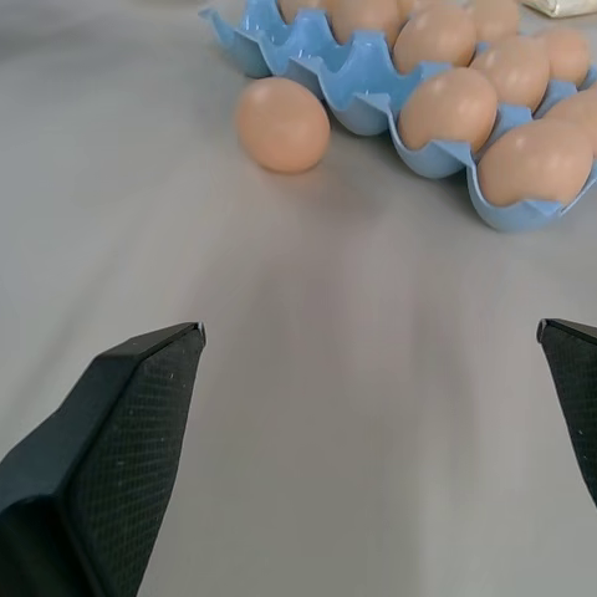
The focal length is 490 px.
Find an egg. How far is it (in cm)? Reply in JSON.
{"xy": [280, 118], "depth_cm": 21.9}
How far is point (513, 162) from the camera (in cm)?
20.8
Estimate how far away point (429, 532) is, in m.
0.136
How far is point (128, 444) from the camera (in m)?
0.067
